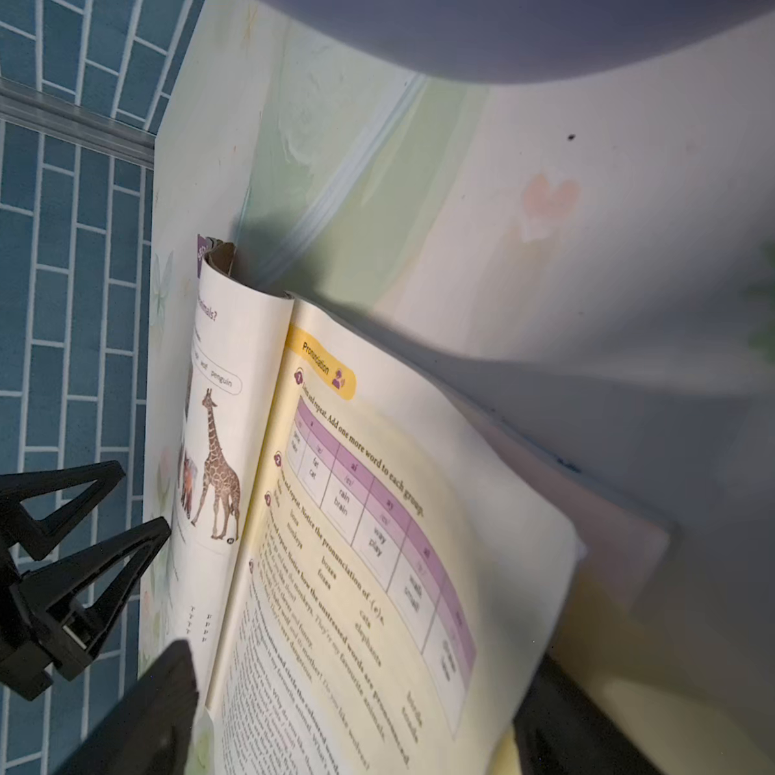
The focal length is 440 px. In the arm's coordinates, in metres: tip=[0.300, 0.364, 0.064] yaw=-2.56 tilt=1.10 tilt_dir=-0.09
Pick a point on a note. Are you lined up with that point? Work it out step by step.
Note: pixel (603, 605)
Where the gripper would land, going straight down: (467, 618)
Error right in the picture ≈ 0.030 m
Error up in the picture ≈ 0.008 m
Picture right, in the arm's axes = (cos(yaw), sin(yaw)) = (cos(-2.56), sin(-2.56)) = (-0.836, -0.549)
Picture up, in the arm's axes = (-sin(yaw), cos(yaw)) = (0.549, -0.836)
Move = error right × picture right + error up × picture up = 0.030 × (-0.836, -0.549) + 0.008 × (0.549, -0.836) = (-0.021, -0.023) m
New position = tip + move = (0.300, 0.364) + (-0.021, -0.023) = (0.279, 0.341) m
Distance to move = √((-0.021)² + (-0.023)²) = 0.031 m
Lined up (within 0.02 m)? 0.031 ≥ 0.02, so no
